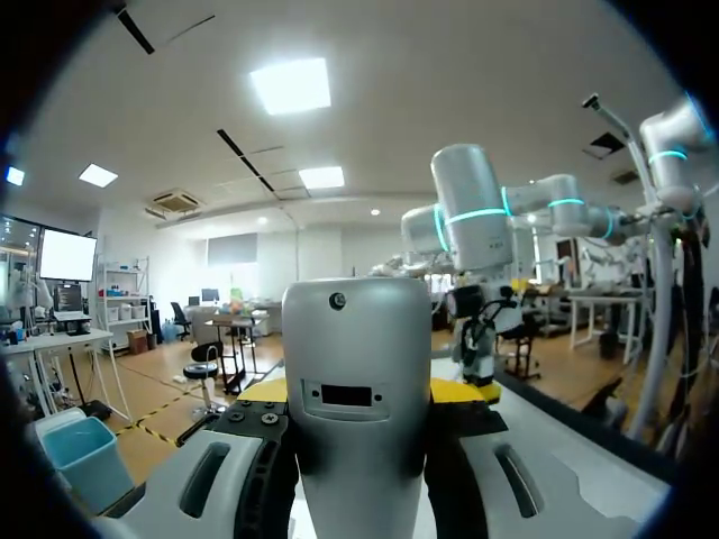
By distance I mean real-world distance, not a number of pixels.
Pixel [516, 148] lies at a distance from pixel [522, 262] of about 267 centimeters.
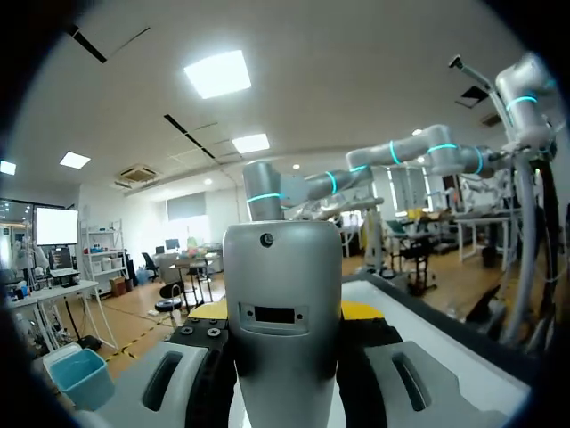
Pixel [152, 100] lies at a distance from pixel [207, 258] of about 211 centimeters.
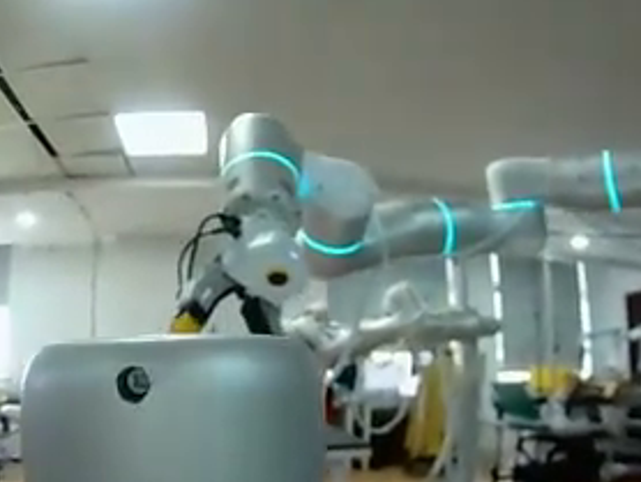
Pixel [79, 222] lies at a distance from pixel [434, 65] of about 352 centimeters.
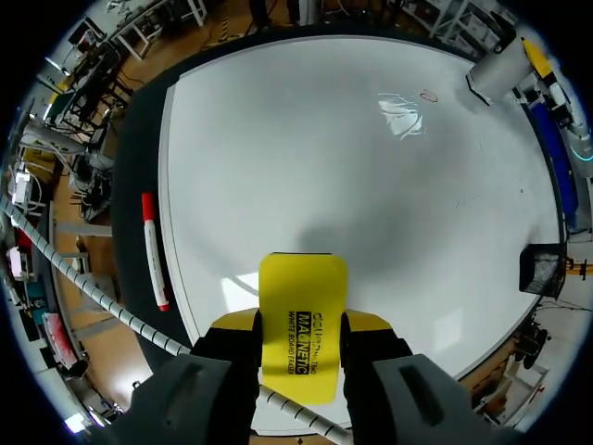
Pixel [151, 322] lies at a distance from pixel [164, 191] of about 18 centimeters.
